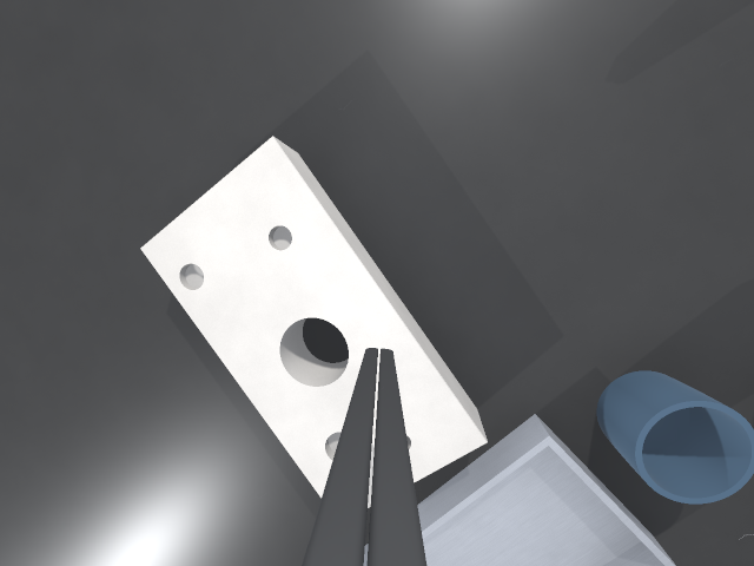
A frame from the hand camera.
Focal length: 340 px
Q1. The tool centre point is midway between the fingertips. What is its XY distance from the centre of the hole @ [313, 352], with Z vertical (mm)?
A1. 52

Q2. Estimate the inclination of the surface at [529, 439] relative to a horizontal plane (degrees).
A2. 90

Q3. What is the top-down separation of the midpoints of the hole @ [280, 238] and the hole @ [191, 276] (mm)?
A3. 64

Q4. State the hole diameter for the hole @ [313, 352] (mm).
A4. 44

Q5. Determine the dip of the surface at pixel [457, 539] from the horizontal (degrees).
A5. 0

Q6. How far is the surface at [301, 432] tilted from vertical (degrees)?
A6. 90

